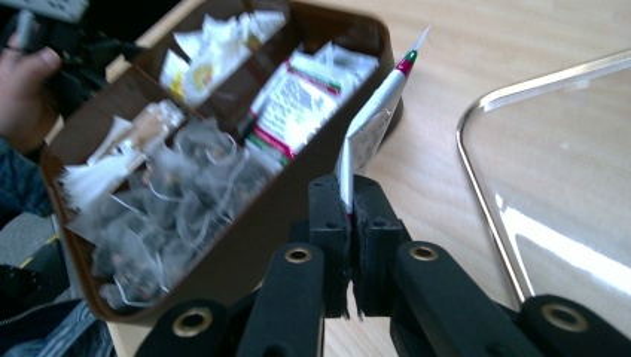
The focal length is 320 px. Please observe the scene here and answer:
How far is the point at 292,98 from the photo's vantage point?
0.223m

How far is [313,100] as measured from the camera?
214 millimetres

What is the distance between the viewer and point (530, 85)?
222mm

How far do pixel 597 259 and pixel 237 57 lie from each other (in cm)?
29.0

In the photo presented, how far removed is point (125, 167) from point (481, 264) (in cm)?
26.0

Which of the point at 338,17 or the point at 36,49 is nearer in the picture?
the point at 338,17

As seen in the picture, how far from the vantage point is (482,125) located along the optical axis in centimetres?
22.0

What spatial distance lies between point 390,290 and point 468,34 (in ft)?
0.859

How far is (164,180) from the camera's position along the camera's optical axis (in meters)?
0.219

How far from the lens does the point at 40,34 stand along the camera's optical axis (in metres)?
0.322

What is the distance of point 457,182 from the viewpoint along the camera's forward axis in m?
0.206

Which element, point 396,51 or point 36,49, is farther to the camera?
point 36,49

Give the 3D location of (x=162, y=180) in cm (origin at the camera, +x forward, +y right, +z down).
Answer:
(22.0, -10.3, 0.2)

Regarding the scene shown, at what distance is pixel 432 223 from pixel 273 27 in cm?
22.8

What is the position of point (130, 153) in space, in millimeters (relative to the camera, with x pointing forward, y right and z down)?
(261, -150, -20)

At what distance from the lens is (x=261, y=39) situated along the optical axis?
11.94 inches

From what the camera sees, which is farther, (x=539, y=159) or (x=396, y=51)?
(x=396, y=51)
